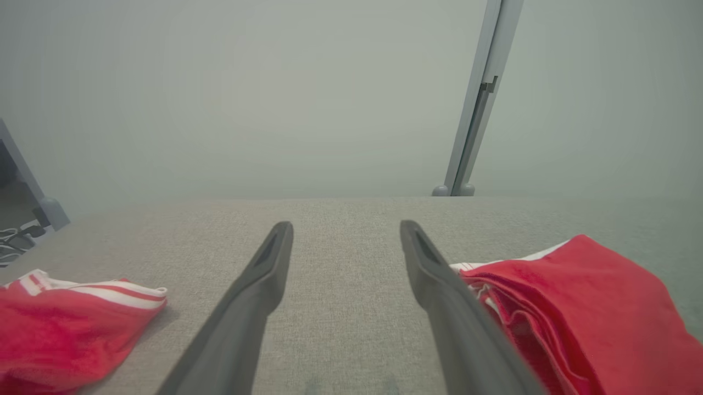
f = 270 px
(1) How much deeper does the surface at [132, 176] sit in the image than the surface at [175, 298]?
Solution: 37.2 cm.
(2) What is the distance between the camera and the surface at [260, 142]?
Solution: 58.3 cm.
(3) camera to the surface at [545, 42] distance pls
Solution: 53.6 cm.
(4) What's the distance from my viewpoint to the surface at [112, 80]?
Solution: 48.3 cm.
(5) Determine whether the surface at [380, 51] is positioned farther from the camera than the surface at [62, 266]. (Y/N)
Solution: Y.
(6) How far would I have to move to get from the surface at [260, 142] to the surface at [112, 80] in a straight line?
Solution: 28.5 cm.
